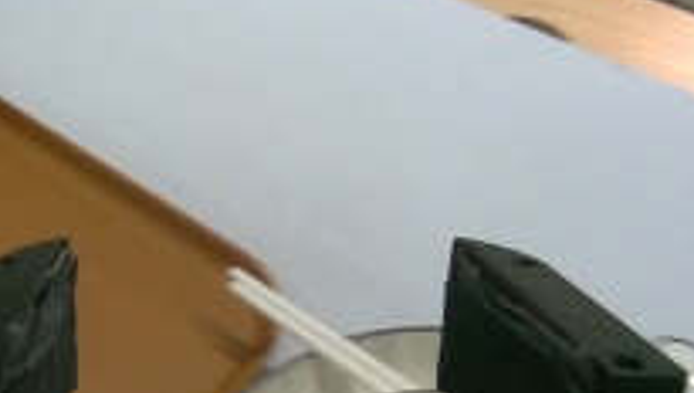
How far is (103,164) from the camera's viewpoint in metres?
0.315

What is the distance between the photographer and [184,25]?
0.402 meters

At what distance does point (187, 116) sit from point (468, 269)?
0.279m

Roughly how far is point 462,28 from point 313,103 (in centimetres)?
10.3

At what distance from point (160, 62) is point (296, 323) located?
0.615ft

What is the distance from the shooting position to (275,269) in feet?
1.000

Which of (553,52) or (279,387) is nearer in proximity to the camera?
(279,387)

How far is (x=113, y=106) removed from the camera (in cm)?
35.4

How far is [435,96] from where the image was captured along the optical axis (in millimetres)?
386

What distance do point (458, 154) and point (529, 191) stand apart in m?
0.036

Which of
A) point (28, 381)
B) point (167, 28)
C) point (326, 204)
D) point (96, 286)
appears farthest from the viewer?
point (167, 28)

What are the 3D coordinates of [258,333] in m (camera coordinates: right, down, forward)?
(-0.034, 0.052, 0.278)

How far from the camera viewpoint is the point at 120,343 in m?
0.267

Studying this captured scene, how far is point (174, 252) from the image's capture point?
0.298 metres

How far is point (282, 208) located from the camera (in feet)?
1.073

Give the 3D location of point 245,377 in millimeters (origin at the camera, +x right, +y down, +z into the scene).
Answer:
(-37, 65, 261)

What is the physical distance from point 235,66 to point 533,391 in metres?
0.324

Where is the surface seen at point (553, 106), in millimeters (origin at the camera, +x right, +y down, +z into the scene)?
(98, -43, 391)

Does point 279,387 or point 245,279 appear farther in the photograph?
point 245,279

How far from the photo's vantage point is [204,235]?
297mm

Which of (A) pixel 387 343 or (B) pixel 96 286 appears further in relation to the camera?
(B) pixel 96 286

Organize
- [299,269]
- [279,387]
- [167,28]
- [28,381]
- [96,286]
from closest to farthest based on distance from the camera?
[28,381]
[279,387]
[96,286]
[299,269]
[167,28]

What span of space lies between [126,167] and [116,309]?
80 mm
